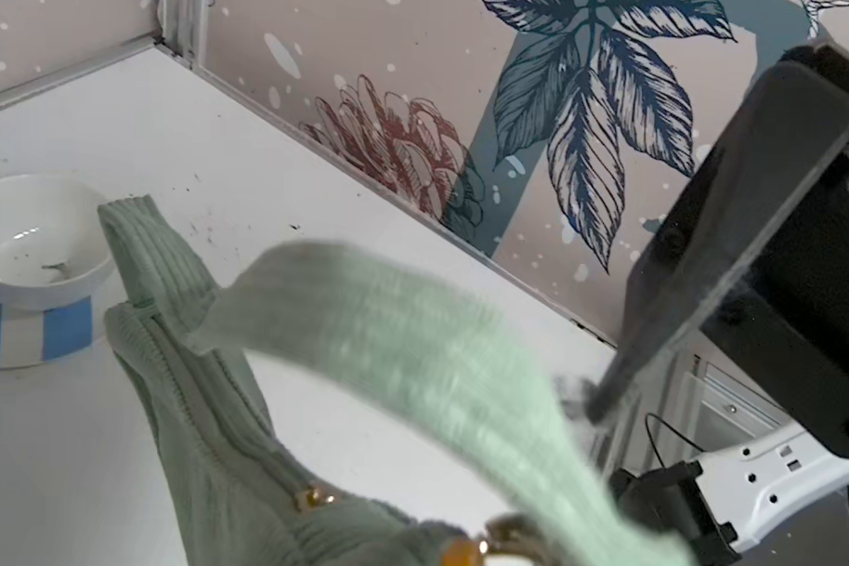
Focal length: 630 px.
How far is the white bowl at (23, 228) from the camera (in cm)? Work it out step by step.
Physical size: about 11.6 cm
Opposite edges: (20, 175), (37, 310)
Size in the image = sqrt((37 - 20)^2 + (310 - 175)^2) = 136 px
Depth = focal length * physical size / size in the image = 630 * 11.6 / 136 = 53.7 cm
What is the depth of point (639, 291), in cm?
14.4
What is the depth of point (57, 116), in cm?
68.6
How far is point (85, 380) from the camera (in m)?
0.52
